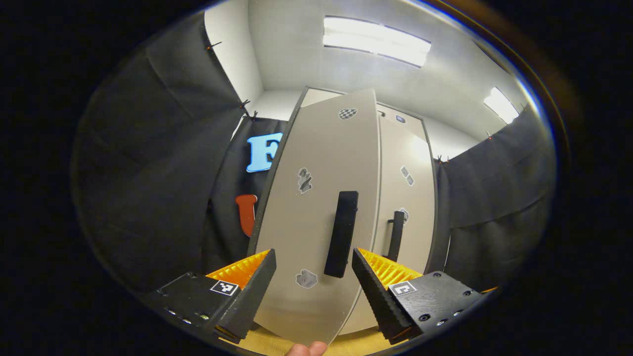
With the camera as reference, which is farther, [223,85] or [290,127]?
[223,85]

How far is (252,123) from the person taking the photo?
48.23 inches

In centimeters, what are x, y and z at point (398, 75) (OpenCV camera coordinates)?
(93.1, -143.1, 131.5)

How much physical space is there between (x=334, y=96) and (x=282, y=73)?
5.972ft

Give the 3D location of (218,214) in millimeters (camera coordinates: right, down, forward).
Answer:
(-675, 253, 894)

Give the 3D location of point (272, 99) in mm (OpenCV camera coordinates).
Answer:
(-678, -1328, 1948)

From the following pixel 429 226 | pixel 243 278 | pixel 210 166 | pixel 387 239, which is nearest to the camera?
pixel 243 278

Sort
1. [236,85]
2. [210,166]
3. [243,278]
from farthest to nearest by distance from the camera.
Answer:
1. [236,85]
2. [210,166]
3. [243,278]

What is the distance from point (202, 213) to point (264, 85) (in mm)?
2239

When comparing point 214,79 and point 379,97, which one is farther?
point 379,97

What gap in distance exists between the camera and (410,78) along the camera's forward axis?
4.207ft

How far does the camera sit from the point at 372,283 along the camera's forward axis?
3.41 inches

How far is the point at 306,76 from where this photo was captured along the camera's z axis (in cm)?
171.2

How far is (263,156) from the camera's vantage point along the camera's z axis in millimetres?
1068

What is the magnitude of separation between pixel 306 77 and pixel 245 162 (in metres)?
1.632

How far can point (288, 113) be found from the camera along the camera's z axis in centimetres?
187.6

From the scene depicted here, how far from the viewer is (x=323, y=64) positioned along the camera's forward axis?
143.4cm

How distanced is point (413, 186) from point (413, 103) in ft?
7.094

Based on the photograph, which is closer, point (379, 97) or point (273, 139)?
point (273, 139)

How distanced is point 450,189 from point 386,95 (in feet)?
5.230

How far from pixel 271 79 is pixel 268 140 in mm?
1570

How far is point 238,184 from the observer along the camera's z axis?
988 mm

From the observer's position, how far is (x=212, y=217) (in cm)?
87.8
